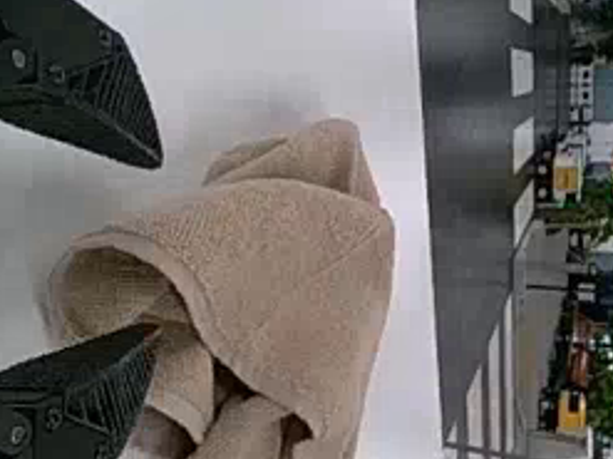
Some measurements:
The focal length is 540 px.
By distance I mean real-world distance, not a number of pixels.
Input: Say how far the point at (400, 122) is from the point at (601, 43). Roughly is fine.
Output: 14.9m
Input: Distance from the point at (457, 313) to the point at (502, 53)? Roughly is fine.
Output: 3.0m
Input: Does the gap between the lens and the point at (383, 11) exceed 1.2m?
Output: No
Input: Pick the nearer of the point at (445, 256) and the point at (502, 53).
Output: The point at (445, 256)
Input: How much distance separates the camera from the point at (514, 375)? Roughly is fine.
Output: 6.6m
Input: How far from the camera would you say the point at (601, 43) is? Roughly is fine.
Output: 12.8m
